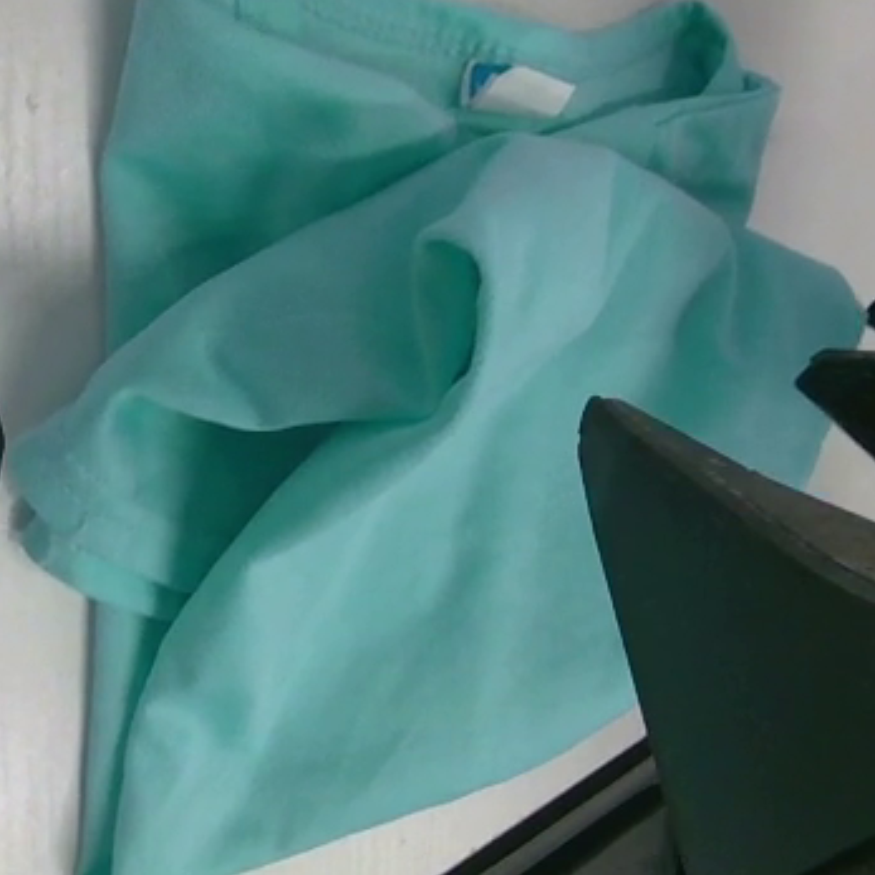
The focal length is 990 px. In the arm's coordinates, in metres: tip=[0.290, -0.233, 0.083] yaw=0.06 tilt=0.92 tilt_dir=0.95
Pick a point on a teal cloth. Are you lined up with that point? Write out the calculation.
Teal cloth: at (308, 480)
Going straight down, the gripper lands at: (126, 354)
Offset right in the image ≈ 0.031 m
Offset up in the image ≈ -0.028 m
Image right, in the arm's axes = (cos(yaw), sin(yaw)) = (cos(0.06), sin(0.06)) = (0.998, 0.060)
Image up, in the arm's axes = (-sin(yaw), cos(yaw)) = (-0.060, 0.998)
Move = offset right × image right + offset up × image up = 0.031 × (0.998, 0.060) + (-0.028) × (-0.060, 0.998) = (0.033, -0.026) m
New position = tip + move = (0.290, -0.233) + (0.033, -0.026) = (0.323, -0.259) m
Length of the move = √(0.033² + (-0.026)²) = 0.042 m
Lined up (within 0.02 m)? 0.042 ≥ 0.02, so no
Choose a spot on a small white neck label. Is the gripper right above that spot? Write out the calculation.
Small white neck label: at (518, 89)
Going straight down, the gripper lands at: (126, 354)
Offset right in the image ≈ 0.116 m
Offset up in the image ≈ 0.048 m
Image right, in the arm's axes = (cos(yaw), sin(yaw)) = (cos(0.06), sin(0.06)) = (0.998, 0.060)
Image up, in the arm's axes = (-sin(yaw), cos(yaw)) = (-0.060, 0.998)
Move = offset right × image right + offset up × image up = 0.116 × (0.998, 0.060) + 0.048 × (-0.060, 0.998) = (0.113, 0.055) m
New position = tip + move = (0.290, -0.233) + (0.113, 0.055) = (0.403, -0.178) m
Length of the move = √(0.113² + 0.055²) = 0.126 m
Lined up (within 0.02 m)? 0.126 ≥ 0.02, so no
